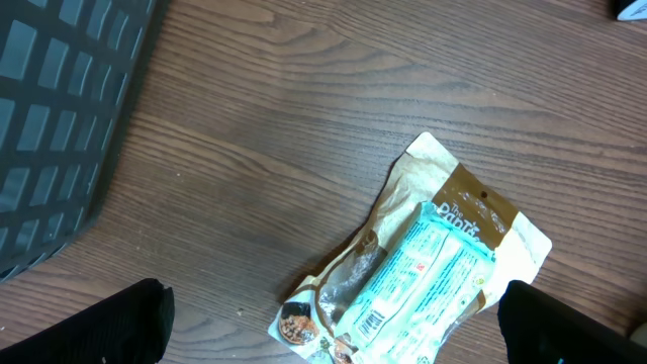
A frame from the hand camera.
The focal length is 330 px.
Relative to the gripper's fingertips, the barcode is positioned 0.037m to the right, 0.139m down and 0.110m forward.
